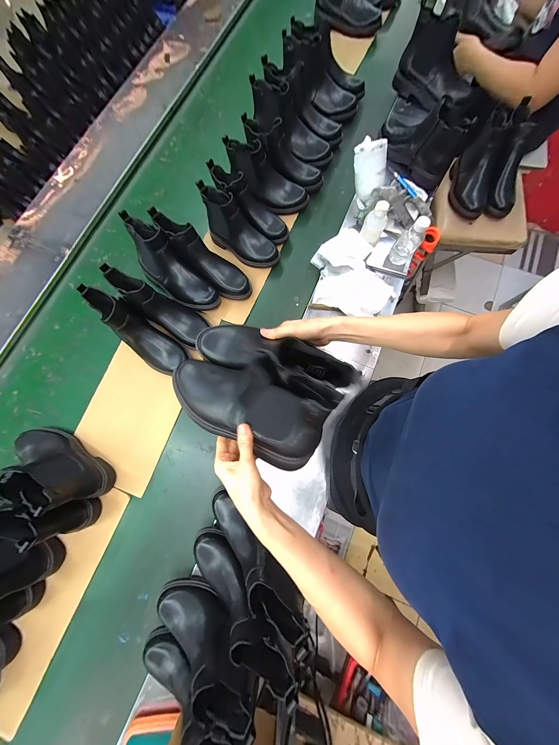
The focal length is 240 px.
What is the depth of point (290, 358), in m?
0.325
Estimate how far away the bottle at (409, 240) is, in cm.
63.1
